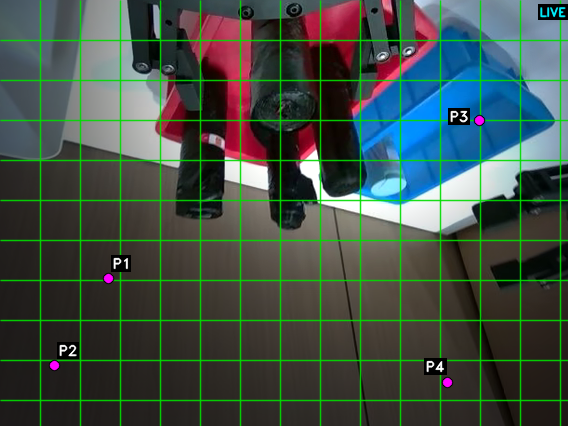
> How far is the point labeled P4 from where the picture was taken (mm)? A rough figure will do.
708 mm
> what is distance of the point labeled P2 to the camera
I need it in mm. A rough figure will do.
388 mm
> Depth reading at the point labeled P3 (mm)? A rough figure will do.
492 mm
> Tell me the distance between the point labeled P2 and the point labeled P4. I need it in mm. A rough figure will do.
668 mm
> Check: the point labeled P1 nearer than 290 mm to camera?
nope
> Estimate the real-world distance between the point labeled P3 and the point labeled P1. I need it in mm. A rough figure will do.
528 mm
